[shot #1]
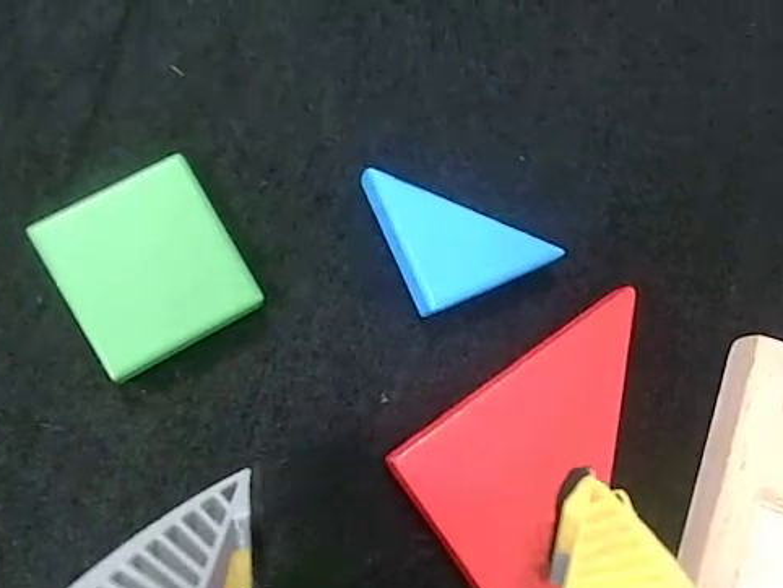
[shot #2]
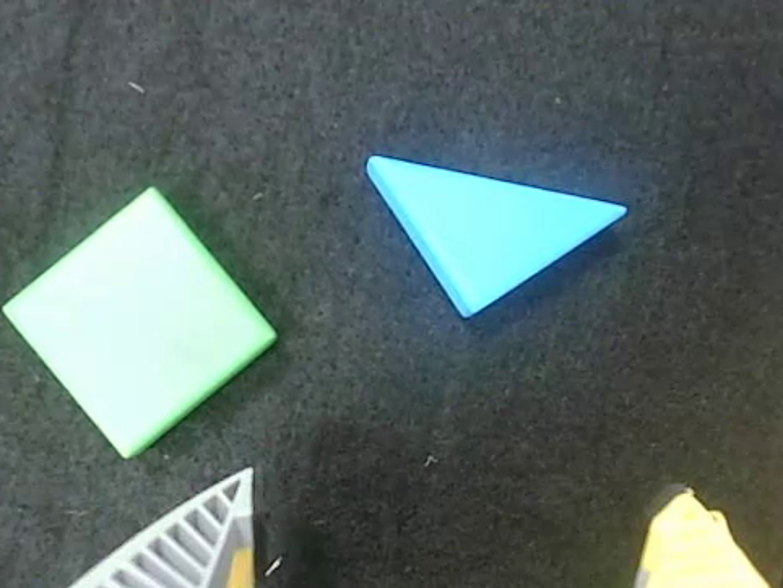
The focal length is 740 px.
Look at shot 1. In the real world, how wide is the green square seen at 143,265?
3.4 centimetres.

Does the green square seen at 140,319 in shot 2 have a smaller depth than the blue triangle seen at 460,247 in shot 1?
Yes.

